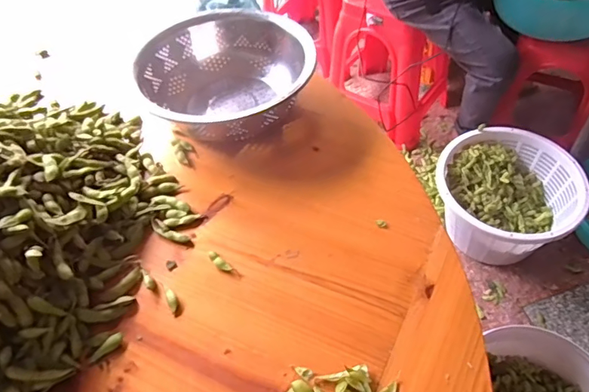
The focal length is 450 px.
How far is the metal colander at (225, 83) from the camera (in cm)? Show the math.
Edges: (133, 70), (315, 70)
Actual size ~ 25.2 cm
Size in pixels = 315 - 133 = 182 px
Distance from the camera = focal length * actual size / size in pixels = 450 * 25.2 / 182 = 62.3 cm
